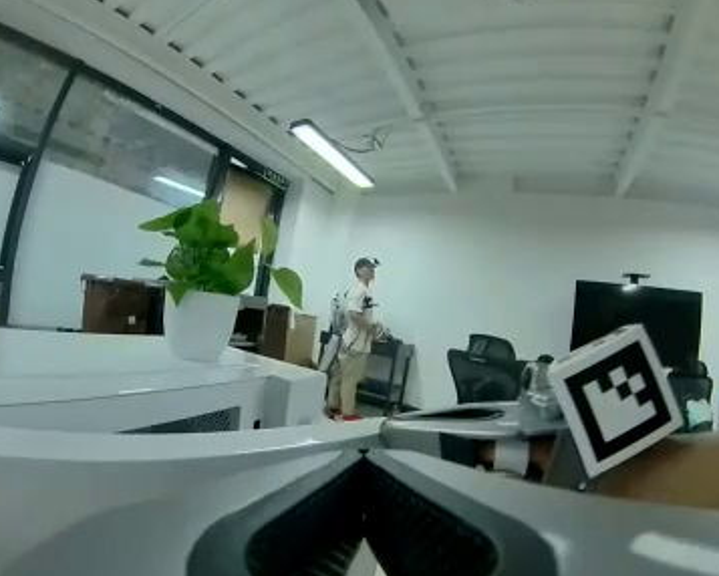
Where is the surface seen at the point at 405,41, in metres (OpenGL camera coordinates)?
(0.292, 1.666, -1.740)

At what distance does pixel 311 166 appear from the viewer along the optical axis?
138.99 inches

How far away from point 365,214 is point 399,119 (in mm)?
1454

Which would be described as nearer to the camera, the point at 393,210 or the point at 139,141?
the point at 139,141

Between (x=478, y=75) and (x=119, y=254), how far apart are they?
312.8 centimetres

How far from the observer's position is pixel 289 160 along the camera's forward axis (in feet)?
10.769

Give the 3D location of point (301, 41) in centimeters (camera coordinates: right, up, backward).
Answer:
(-42.8, 176.9, -185.7)

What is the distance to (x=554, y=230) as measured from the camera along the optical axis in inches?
111.50

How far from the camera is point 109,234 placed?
2.113m

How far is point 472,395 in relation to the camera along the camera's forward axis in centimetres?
193.6

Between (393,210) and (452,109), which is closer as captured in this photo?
(452,109)

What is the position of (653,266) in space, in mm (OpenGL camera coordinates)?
(2927, 265, -2307)

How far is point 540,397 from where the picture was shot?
169 mm

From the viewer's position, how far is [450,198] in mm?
3426

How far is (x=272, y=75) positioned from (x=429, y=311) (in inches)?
108.26

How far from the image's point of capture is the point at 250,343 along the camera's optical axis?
197.4cm

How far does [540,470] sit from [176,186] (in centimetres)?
324.6

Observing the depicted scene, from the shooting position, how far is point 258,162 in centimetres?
326.9

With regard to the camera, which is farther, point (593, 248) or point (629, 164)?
point (593, 248)

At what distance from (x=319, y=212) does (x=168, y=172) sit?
180.9cm

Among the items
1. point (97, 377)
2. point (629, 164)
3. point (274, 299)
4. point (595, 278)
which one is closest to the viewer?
point (97, 377)

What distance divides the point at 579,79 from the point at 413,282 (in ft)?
8.160

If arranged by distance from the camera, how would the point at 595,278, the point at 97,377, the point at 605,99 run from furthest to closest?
the point at 595,278, the point at 605,99, the point at 97,377
